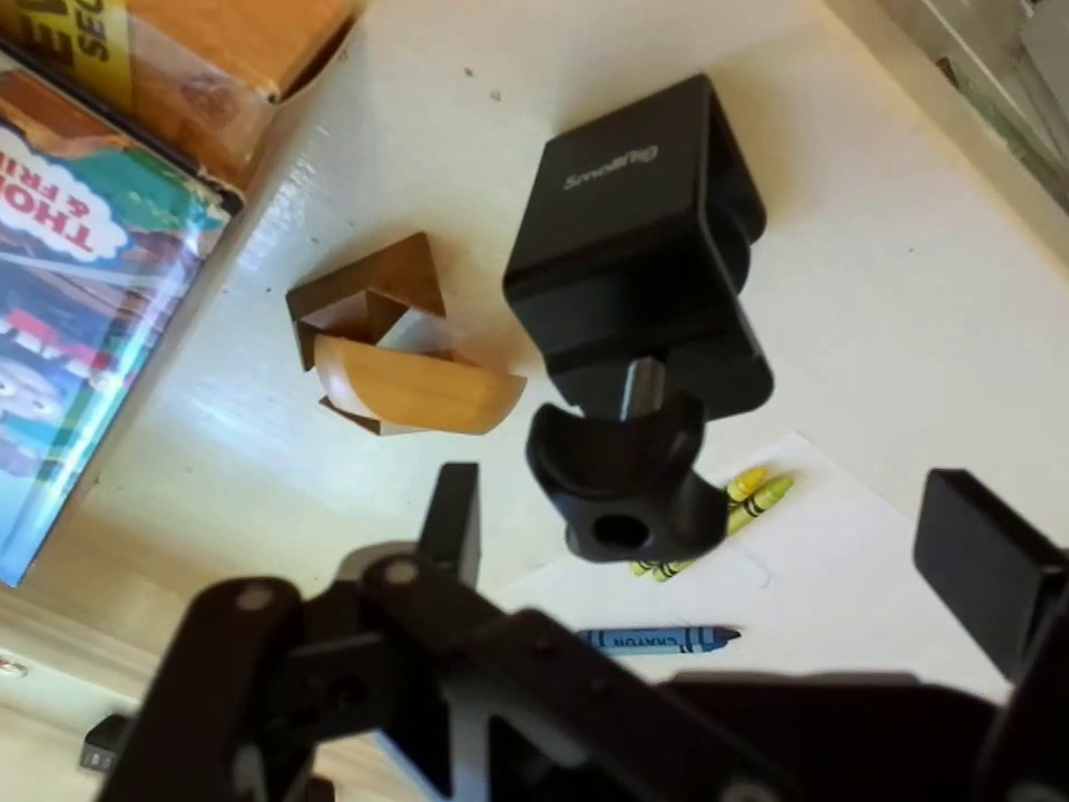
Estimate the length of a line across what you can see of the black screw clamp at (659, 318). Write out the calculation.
Actual size ≈ 4.8 cm
Edge pixels: (523, 325), (743, 315)
Size in pixels = √((743 − 523)² + (325 − 315)²) = 220 px
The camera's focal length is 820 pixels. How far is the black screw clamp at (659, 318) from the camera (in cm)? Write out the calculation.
Distance = focal length × actual size / size in pixels = 820 × 4.8 / 220 = 17.9 cm
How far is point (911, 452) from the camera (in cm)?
29.4
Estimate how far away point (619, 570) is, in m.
0.38
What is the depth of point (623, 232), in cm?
16.7
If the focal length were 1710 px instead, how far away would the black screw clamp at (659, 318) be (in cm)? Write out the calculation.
Distance = focal length × actual size / size in pixels = 1710 × 4.8 / 220 = 37.3 cm
